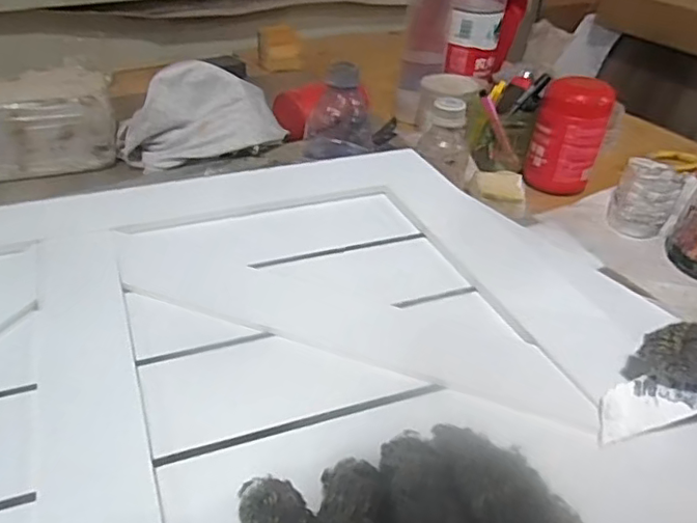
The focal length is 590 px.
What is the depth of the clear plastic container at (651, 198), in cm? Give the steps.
Opposite edges: (658, 161), (630, 237)
Actual size ≈ 9.6 cm
Size in pixels = √((658 − 630)² + (237 − 161)²) = 81 px
Distance from the camera = focal length × actual size / size in pixels = 590 × 9.6 / 81 = 69.9 cm
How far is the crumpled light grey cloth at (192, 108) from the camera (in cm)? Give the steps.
Opposite edges: (117, 146), (274, 114)
Actual size ≈ 20.0 cm
Size in pixels = √((274 − 117)² + (146 − 114)²) = 160 px
Distance from the camera = focal length × actual size / size in pixels = 590 × 20.0 / 160 = 73.8 cm
